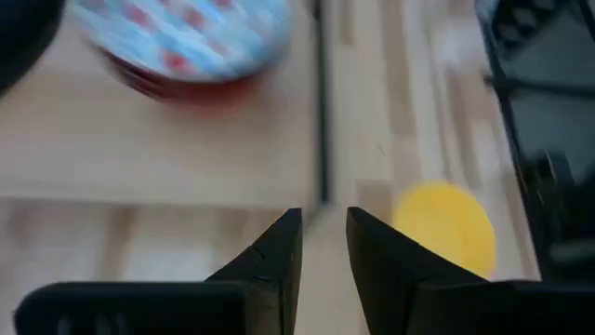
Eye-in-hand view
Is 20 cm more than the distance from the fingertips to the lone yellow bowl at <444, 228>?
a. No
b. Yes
a
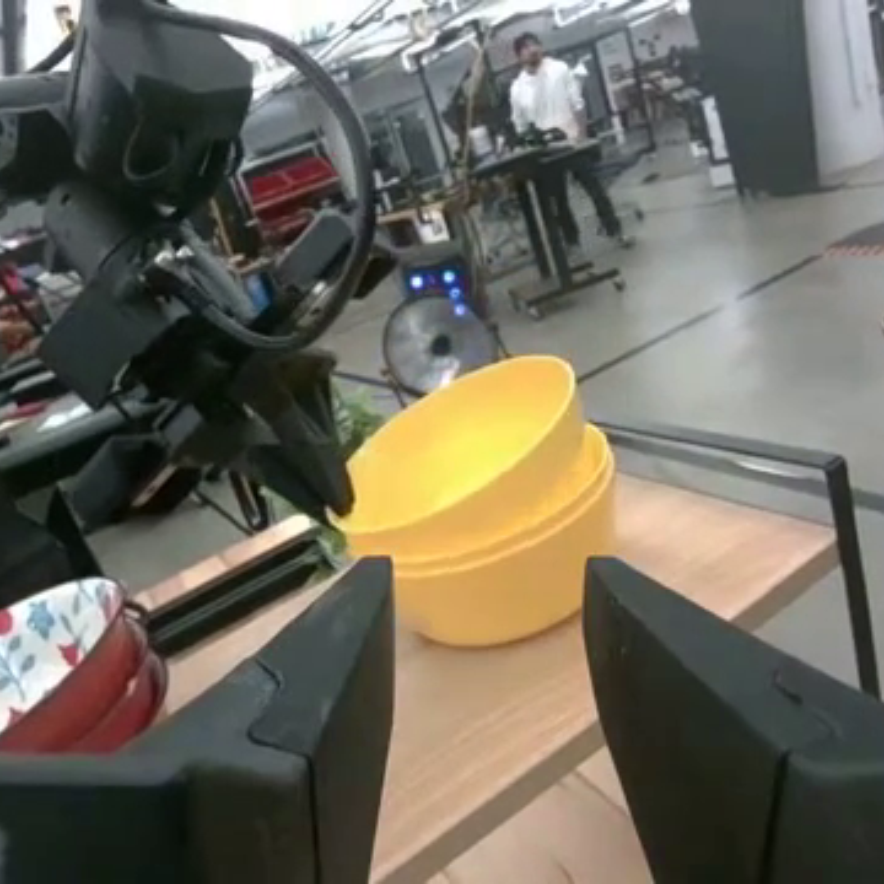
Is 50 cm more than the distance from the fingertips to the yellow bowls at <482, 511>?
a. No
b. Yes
b
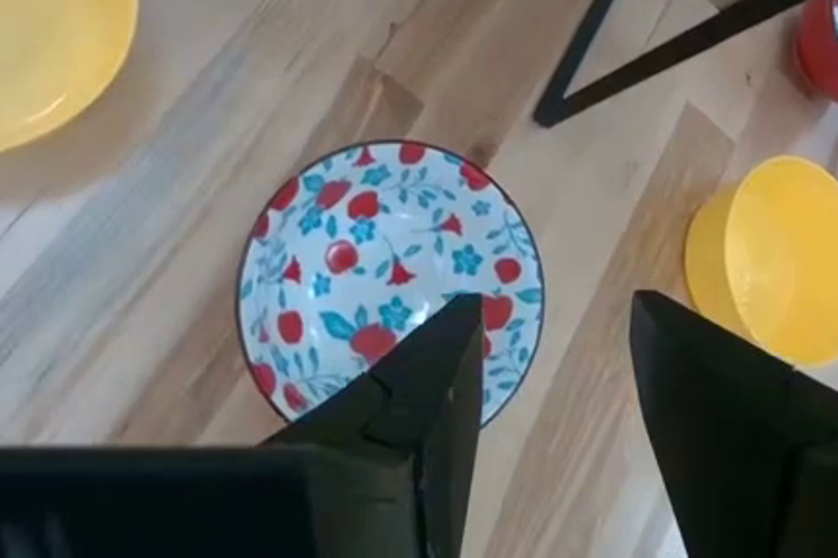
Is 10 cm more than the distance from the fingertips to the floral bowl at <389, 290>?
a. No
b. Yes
a
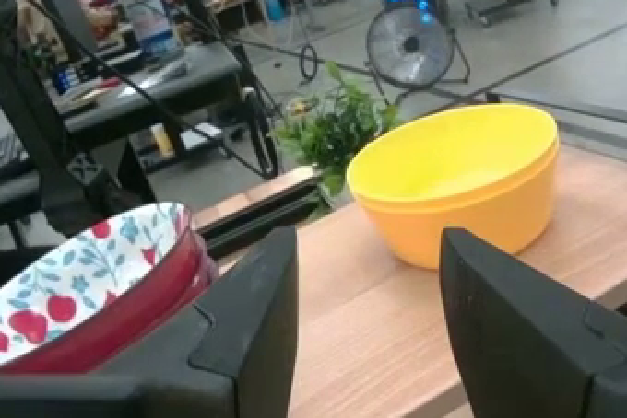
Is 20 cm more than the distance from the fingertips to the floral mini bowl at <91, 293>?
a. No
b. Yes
a
